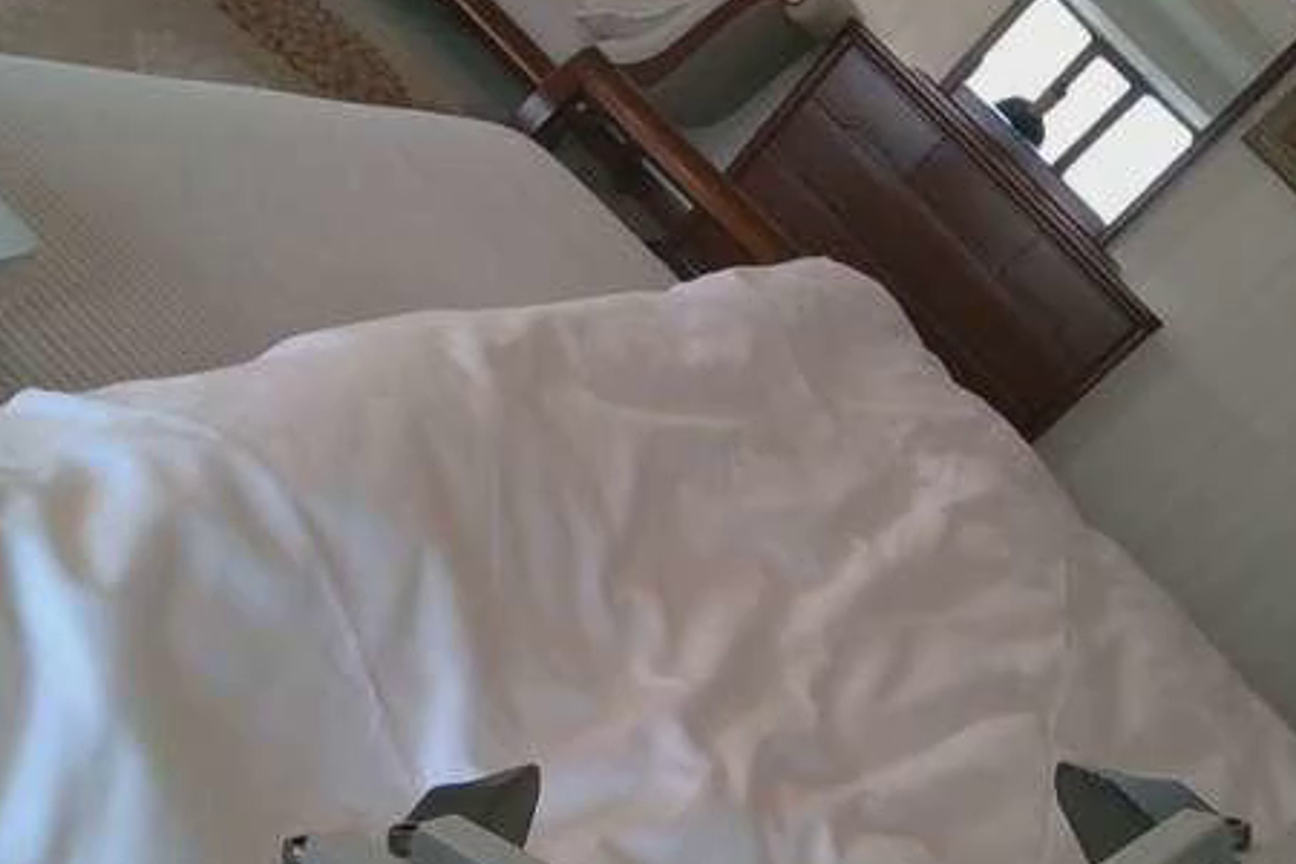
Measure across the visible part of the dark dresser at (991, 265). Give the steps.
True size ≈ 113.6 cm
Endpoints: (790, 101), (1114, 365)
Size in the image = √((1114 - 790)² + (365 - 101)²) = 418 px
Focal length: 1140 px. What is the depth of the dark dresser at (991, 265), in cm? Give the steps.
Depth = focal length × true size / size in the image = 1140 × 113.6 / 418 = 309.8 cm
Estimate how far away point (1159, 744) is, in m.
1.06
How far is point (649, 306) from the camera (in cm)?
86.9
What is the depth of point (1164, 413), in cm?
353.1
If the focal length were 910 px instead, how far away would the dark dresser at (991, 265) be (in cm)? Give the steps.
Depth = focal length × true size / size in the image = 910 × 113.6 / 418 = 247.3 cm
